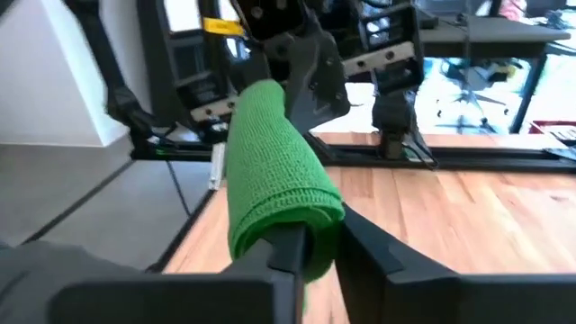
Is the gripper currently to the right of the roll, so that it must move left? Answer yes or no. yes
How much up or down, in end-effector terms, separates the jaws' aim from the roll? up: 2.0 cm
